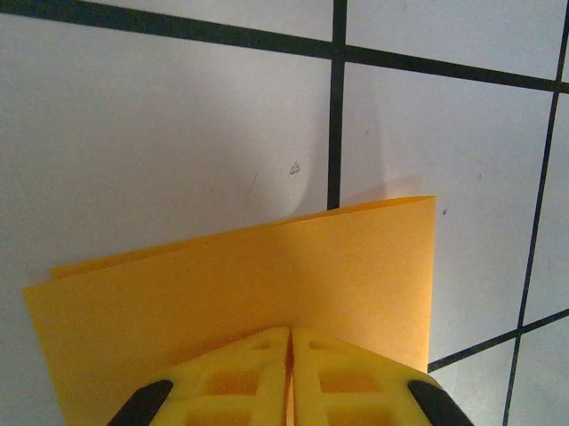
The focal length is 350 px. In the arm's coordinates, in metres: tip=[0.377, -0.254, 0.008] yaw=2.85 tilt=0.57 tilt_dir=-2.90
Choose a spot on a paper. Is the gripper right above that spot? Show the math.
Paper: at (268, 276)
Spot straight below the gripper: (288, 342)
Error right in the image ≈ -0.006 m
Error up in the image ≈ 0.020 m
Image right, in the arm's axes = (cos(yaw), sin(yaw)) = (cos(2.85), sin(2.85)) = (-0.958, 0.287)
Image up, in the arm's axes = (-sin(yaw), cos(yaw)) = (-0.287, -0.958)
Move = error right * image right + error up * image up = -0.006 * (-0.958, 0.287) + 0.020 * (-0.287, -0.958) = (0.000, -0.021) m
Goal = tip + move = (0.377, -0.254) + (0.000, -0.021) = (0.377, -0.275) m
Distance to move = sqrt(0.000^2 + (-0.021)^2) = 0.021 m
Lined up (within 0.02 m)? 0.021 >= 0.02, so no
